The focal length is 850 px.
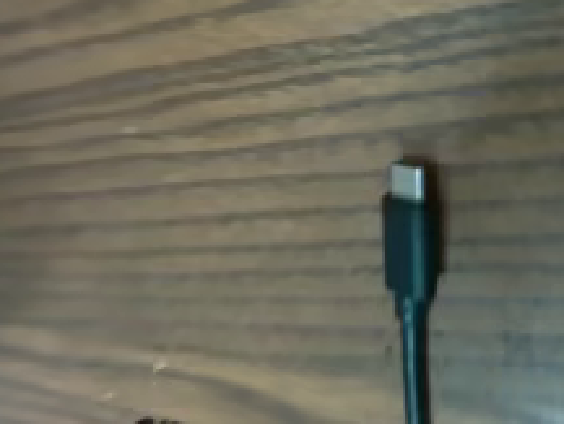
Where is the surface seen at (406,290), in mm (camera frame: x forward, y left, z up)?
(173, -26, -16)

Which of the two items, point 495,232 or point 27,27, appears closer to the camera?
point 495,232

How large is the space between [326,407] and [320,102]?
7.0cm

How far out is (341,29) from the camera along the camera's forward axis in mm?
170

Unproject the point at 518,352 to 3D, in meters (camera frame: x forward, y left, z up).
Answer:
(0.169, -0.048, -0.029)

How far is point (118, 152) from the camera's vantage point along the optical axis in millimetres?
208

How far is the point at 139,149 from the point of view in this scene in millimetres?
204

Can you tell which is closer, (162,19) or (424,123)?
(424,123)

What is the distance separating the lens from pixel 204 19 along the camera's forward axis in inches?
7.33

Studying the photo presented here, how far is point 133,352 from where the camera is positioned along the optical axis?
223 mm

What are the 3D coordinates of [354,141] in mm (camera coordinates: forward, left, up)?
(175, -16, 15)

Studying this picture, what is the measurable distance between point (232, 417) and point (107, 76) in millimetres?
85

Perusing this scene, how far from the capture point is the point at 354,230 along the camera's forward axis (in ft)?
0.594

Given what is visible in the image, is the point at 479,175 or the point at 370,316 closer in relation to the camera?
the point at 479,175

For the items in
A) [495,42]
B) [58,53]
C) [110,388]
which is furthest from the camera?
[110,388]

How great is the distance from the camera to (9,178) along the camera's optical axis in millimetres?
228

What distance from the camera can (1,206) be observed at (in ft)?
0.760

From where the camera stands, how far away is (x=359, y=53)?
0.169 meters

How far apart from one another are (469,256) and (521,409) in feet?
0.114

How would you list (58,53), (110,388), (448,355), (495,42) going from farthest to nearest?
(110,388) > (58,53) > (448,355) > (495,42)

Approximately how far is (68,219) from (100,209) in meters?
0.011

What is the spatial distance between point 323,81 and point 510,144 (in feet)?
0.136
